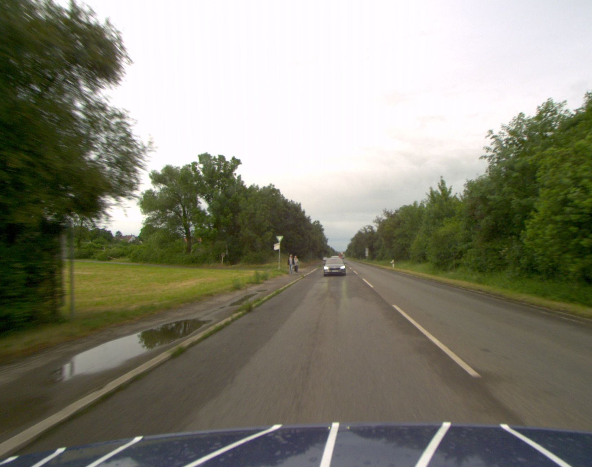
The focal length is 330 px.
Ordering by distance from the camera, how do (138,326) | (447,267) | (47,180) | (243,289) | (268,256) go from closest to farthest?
(47,180), (138,326), (243,289), (447,267), (268,256)

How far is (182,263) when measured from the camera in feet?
161

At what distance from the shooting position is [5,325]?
6842 millimetres

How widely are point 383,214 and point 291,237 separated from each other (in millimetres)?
15789

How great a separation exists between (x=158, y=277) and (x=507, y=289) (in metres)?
23.3

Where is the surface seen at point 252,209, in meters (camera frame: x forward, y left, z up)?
(45.28, 5.31, 3.02)

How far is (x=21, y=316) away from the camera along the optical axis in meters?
6.96

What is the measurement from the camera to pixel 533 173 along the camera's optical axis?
1660 cm

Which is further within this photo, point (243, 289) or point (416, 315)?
point (243, 289)

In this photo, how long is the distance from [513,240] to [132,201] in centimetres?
1878

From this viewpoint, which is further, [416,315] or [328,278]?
[328,278]

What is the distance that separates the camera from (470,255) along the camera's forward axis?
22.6 metres

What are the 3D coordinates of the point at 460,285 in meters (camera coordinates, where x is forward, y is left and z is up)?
(15.34, -8.28, -2.61)

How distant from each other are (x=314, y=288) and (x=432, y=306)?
304 inches

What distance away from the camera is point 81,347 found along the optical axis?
654 cm

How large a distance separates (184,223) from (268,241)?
15.9 m

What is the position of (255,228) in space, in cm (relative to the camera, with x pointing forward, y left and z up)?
(4578, 515, 61)

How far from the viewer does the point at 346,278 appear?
2334 cm

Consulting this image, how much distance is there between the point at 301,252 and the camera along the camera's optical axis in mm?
53451

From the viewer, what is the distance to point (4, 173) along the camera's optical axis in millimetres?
6254

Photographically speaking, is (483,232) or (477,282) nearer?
(477,282)

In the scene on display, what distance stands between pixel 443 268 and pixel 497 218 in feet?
36.7

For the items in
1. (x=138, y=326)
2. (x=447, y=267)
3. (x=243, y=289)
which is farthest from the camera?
(x=447, y=267)
